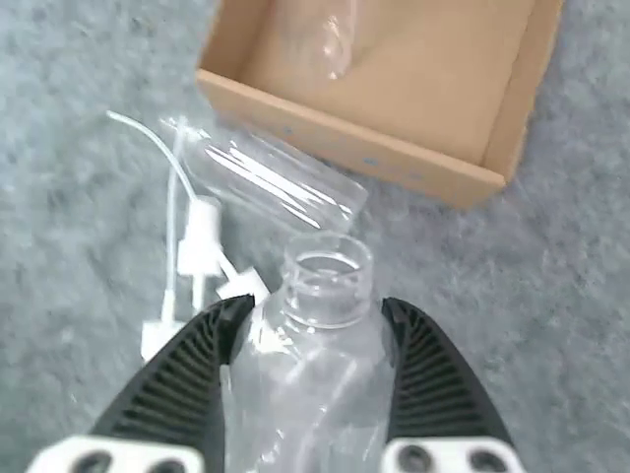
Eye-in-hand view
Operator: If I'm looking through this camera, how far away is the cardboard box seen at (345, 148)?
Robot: 23.7 cm
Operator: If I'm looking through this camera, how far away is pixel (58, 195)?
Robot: 26.3 cm
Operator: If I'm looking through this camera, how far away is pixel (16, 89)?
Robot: 27.9 cm
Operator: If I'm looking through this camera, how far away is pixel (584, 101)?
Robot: 28.0 cm
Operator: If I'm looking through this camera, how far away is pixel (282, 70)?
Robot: 28.2 cm
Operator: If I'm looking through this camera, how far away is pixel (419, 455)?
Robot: 7.7 cm
